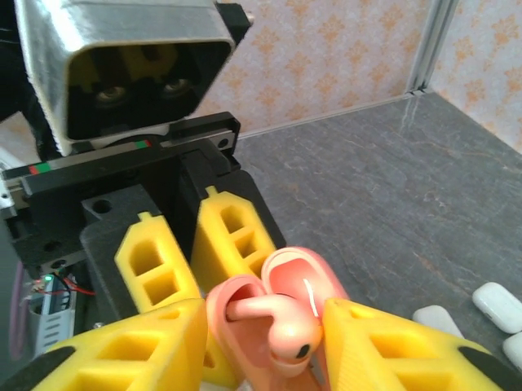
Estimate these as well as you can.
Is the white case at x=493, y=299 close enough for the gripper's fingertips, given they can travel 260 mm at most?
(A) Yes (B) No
(B) No
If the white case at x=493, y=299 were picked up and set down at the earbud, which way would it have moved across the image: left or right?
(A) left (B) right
(A) left
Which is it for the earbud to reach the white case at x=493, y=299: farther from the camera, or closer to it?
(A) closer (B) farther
(B) farther
